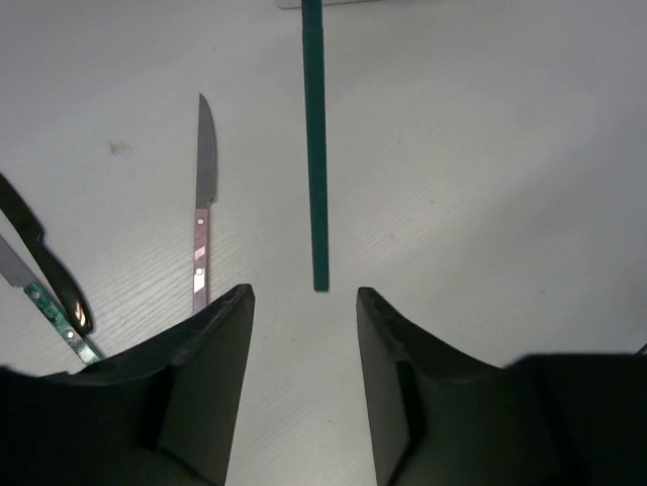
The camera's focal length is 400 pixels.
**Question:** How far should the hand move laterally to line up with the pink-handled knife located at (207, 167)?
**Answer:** Close to 10.1 cm to the left.

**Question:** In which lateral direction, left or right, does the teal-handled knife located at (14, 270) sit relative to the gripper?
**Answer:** Left, judging by the image.

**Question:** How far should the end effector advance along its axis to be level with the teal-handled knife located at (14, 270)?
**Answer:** I'd say 11.8 cm.

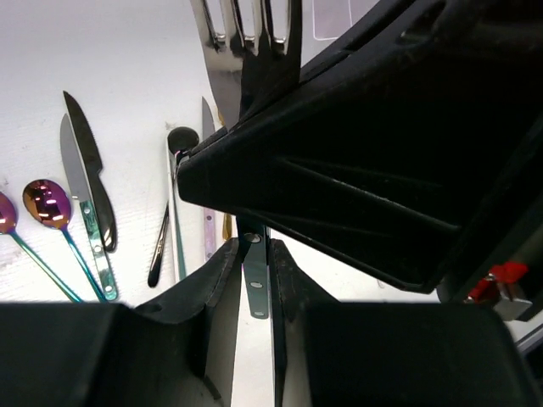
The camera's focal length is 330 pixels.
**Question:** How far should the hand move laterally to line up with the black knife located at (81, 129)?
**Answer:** Close to 22.0 cm to the left.

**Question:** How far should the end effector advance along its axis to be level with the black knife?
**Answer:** I'd say 24.3 cm.

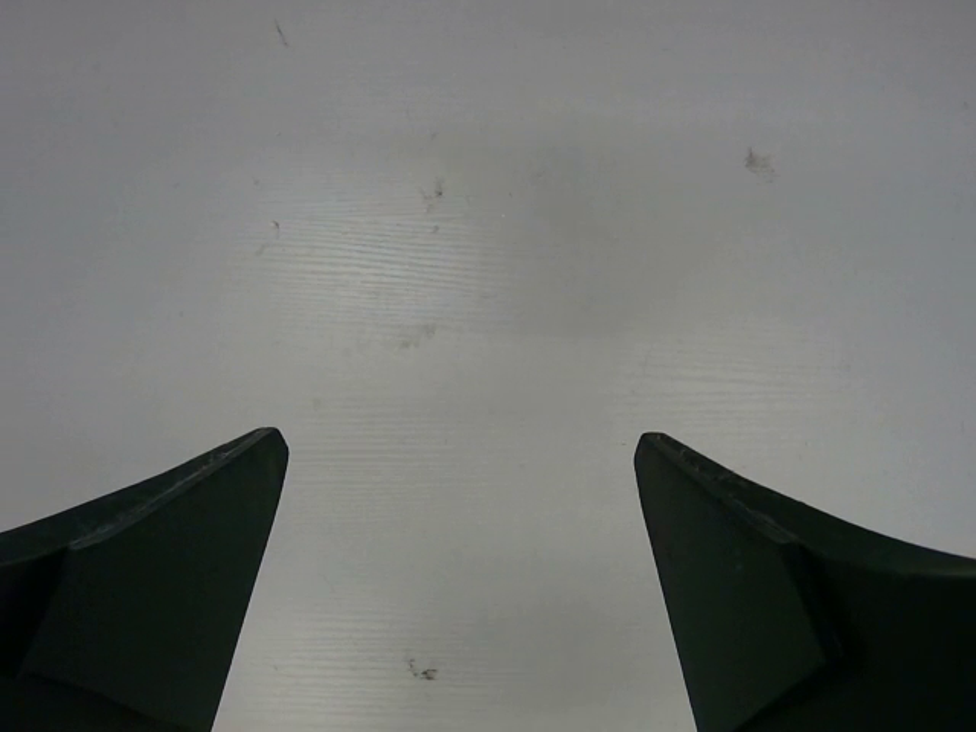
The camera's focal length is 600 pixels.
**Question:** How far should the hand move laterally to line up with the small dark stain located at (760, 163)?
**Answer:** Close to 17.2 cm to the right.

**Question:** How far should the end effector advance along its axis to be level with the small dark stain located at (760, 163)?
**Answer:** I'd say 24.4 cm.

